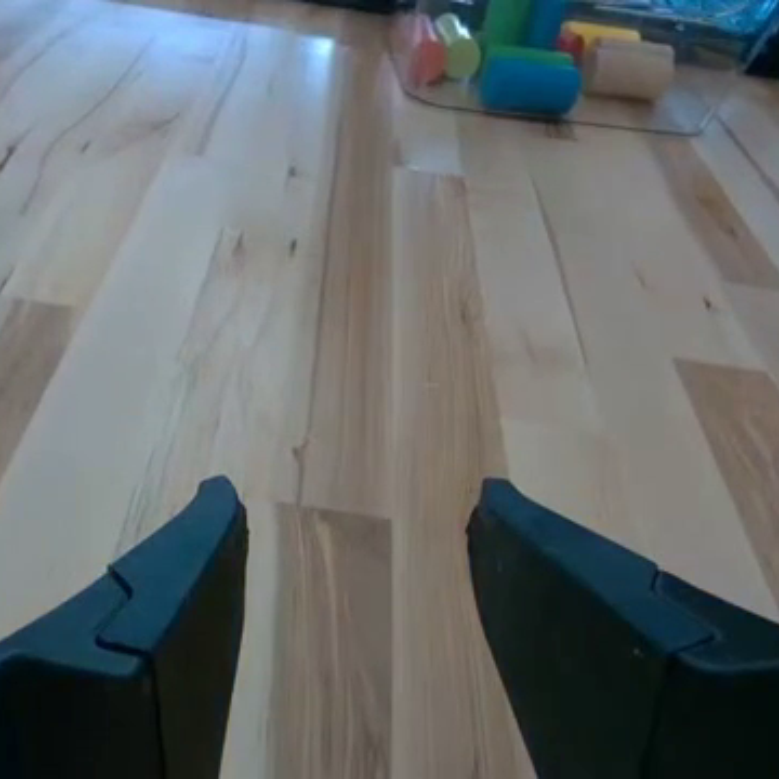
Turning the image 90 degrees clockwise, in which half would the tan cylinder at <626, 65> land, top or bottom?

bottom

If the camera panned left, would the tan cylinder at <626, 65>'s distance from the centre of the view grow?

yes

